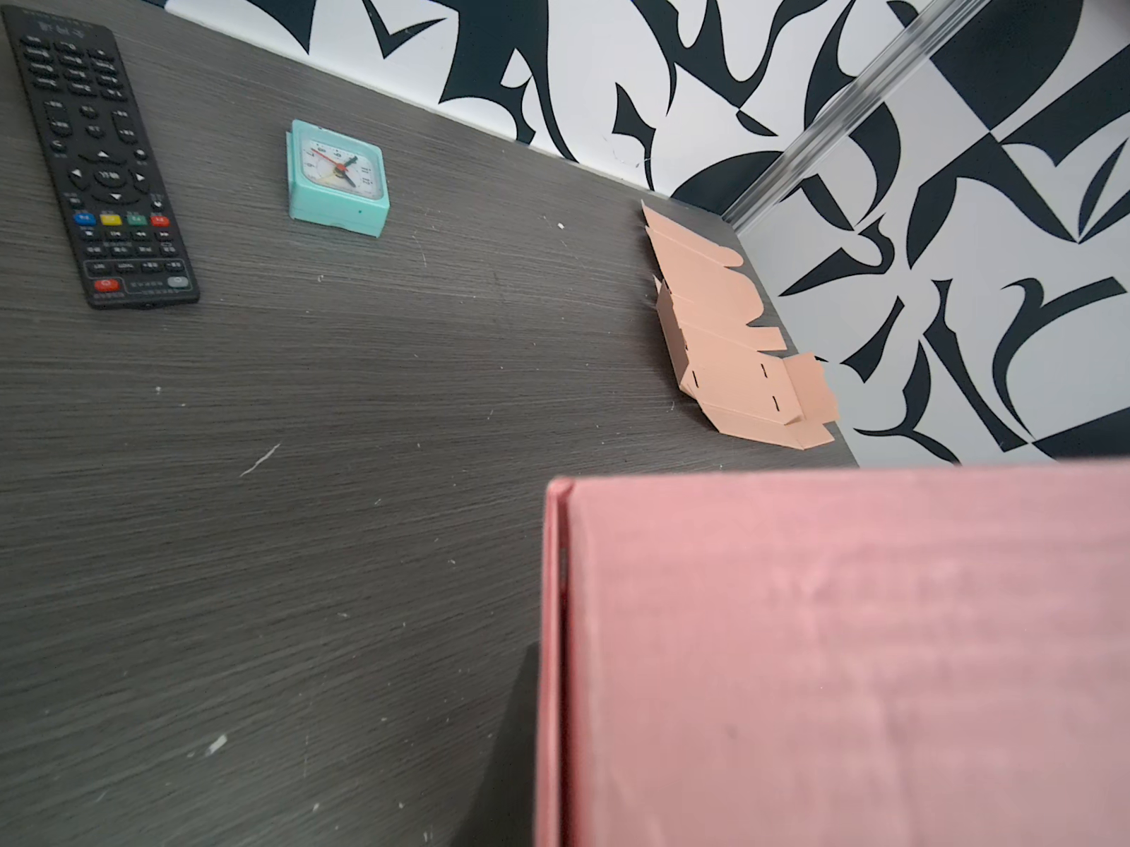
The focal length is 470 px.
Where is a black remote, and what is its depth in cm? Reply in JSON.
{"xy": [134, 266], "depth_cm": 24.2}
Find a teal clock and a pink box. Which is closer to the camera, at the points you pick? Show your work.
Teal clock: pixel (337, 174), depth ≈ 32.2 cm
Pink box: pixel (845, 657), depth ≈ 5.1 cm
Depths: 5.1 < 32.2
Answer: pink box
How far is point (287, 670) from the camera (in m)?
0.213
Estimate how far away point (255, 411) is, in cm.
25.4
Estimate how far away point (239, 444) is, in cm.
24.3
